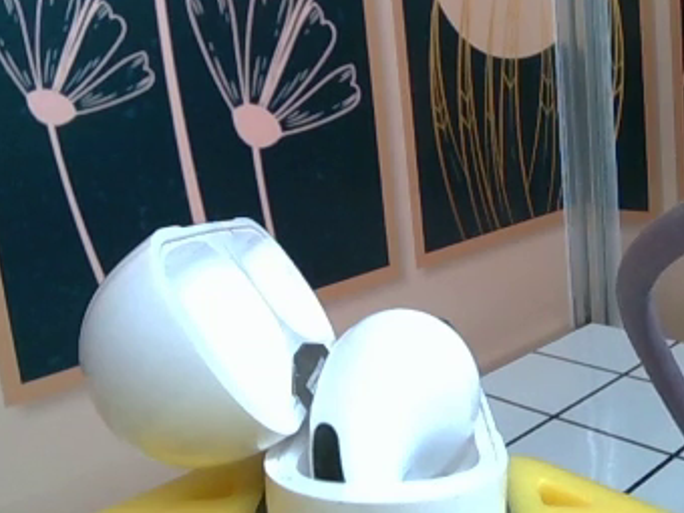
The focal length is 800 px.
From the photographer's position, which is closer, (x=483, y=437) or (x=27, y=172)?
(x=483, y=437)

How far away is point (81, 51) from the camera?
19.59 inches

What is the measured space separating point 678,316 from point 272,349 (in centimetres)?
79.7

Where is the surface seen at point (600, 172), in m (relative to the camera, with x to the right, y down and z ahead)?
(0.269, -0.088, 0.813)

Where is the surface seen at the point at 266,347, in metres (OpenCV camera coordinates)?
(-0.007, 0.009, 0.079)

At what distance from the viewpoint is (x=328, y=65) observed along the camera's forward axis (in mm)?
618

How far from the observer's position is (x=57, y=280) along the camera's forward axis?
507mm

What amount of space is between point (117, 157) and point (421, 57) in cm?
28.8

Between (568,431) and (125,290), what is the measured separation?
0.562 metres

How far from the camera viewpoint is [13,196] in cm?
48.3

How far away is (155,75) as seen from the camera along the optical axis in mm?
530

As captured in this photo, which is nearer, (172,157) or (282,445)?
(282,445)

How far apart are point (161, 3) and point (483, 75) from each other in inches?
12.89

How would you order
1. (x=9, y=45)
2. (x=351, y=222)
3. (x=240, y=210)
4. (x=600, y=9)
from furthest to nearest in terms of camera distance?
(x=600, y=9), (x=351, y=222), (x=240, y=210), (x=9, y=45)

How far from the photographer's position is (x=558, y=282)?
83.9cm

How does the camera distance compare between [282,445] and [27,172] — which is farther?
[27,172]

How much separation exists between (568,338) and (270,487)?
2.426 feet

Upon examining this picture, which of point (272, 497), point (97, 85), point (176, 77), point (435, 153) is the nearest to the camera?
point (272, 497)

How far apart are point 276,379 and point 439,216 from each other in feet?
2.126

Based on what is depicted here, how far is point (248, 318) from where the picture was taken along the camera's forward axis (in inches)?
3.16

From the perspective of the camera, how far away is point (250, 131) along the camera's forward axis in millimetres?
582

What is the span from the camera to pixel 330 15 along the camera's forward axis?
614 millimetres

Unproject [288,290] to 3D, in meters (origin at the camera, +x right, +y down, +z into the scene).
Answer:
(-0.006, 0.004, 0.087)
